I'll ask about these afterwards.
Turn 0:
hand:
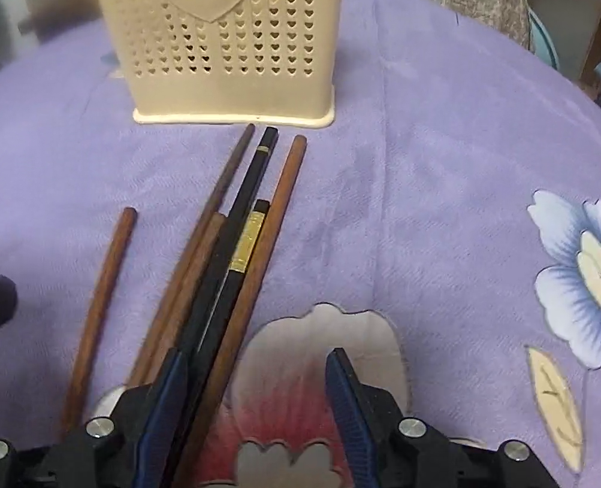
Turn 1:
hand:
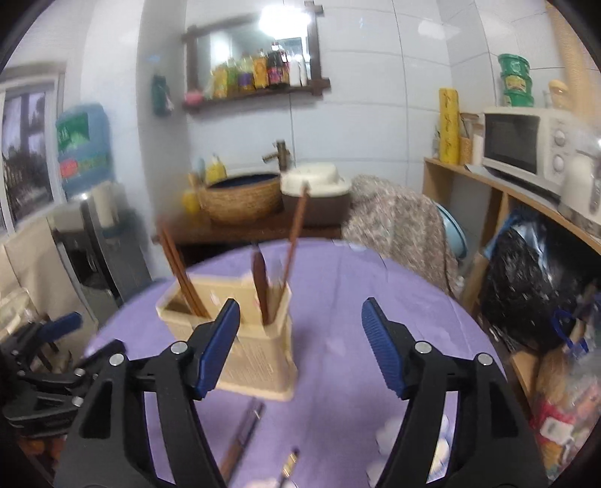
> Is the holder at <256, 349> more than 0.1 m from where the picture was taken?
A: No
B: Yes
B
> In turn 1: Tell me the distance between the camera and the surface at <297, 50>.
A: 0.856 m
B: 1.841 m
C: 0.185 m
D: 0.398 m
A
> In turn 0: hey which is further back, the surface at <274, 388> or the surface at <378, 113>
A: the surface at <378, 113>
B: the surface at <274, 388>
A
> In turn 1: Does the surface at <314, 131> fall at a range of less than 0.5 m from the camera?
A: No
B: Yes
A
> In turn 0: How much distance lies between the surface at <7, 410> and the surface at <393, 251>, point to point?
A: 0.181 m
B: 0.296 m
A
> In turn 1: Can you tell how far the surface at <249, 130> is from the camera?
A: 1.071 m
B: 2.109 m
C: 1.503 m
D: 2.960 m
A
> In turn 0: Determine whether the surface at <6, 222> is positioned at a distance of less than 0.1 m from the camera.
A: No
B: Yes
A
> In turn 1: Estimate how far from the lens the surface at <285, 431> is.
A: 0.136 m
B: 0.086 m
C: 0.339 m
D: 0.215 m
D
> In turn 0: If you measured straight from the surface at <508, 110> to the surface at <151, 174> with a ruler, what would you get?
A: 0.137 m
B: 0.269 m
B
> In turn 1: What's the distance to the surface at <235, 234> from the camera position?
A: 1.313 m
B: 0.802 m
B
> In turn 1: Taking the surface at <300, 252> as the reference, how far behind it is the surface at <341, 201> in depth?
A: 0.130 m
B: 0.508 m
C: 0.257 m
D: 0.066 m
A
